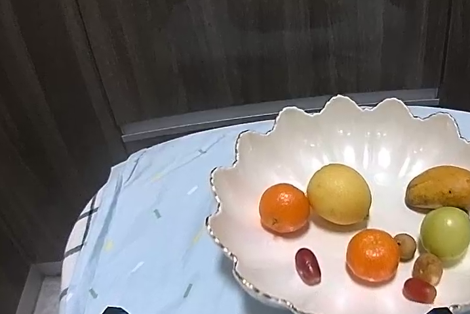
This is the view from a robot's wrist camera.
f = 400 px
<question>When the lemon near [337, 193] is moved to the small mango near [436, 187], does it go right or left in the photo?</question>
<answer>right</answer>
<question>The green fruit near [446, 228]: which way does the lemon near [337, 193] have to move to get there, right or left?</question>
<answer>right</answer>
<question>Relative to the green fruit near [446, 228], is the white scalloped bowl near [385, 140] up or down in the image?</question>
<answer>up</answer>
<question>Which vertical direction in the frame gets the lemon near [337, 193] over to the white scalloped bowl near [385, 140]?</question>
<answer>up</answer>
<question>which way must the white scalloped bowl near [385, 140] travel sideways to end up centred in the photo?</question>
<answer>left</answer>
